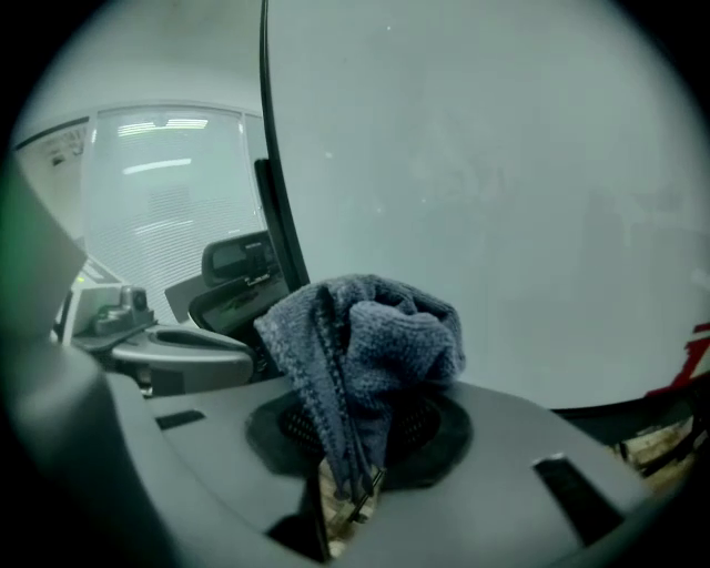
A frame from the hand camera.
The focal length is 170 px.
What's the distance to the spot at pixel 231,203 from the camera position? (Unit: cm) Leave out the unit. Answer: 109.4
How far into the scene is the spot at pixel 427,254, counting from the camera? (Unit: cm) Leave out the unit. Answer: 12.1
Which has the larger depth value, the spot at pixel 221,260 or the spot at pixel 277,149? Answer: spot at pixel 221,260
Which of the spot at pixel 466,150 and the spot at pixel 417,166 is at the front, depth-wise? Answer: spot at pixel 466,150
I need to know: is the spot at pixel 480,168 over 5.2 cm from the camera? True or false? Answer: true
